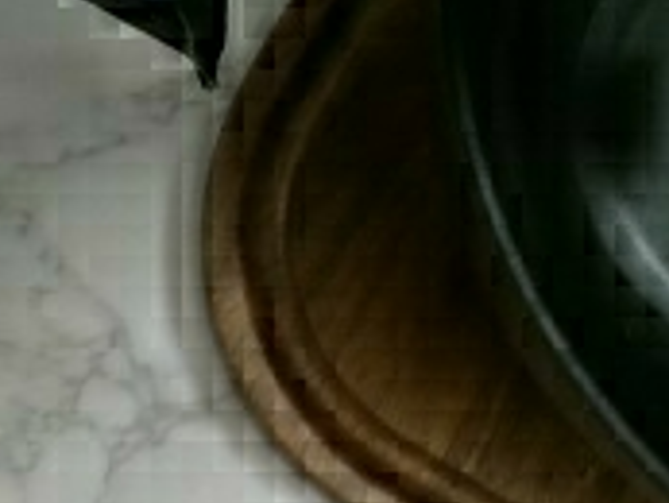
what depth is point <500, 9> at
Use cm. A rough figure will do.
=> 19 cm
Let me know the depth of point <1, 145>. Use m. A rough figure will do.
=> 0.22 m
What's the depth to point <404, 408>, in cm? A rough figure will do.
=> 21 cm
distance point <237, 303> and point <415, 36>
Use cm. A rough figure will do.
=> 6 cm
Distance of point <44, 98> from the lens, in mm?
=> 223 mm
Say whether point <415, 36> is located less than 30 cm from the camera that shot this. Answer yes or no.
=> Yes
